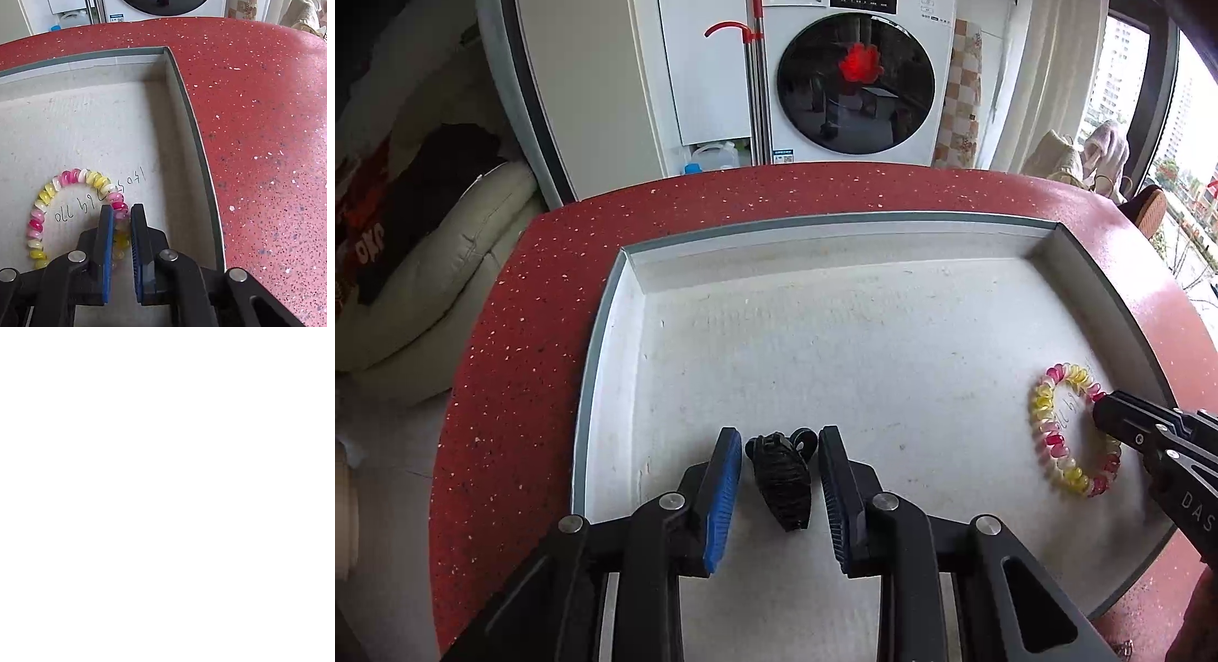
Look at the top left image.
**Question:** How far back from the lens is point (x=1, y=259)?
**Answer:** 10.9 centimetres.

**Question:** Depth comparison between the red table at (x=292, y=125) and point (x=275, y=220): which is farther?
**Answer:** The red table at (x=292, y=125).

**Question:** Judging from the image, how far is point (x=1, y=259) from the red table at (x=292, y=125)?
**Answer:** 25.3 centimetres.

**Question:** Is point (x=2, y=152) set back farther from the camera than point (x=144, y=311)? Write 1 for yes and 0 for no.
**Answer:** 1

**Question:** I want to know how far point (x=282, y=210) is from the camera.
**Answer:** 14.4 centimetres.

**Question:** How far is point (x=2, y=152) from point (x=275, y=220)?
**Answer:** 21.3 centimetres.

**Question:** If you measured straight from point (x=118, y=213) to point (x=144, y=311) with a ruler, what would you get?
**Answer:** 6.0 centimetres.

